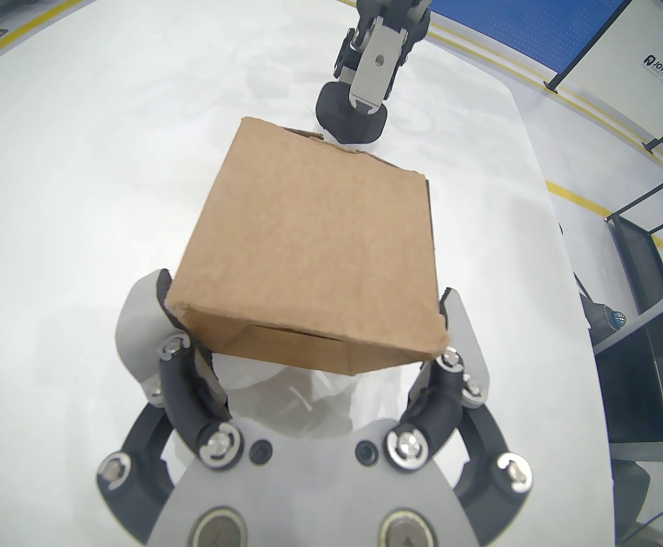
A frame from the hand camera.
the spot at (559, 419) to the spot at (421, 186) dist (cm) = 20.3
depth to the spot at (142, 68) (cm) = 20.8
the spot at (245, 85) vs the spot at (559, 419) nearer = spot at (559, 419)
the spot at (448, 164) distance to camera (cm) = 26.2
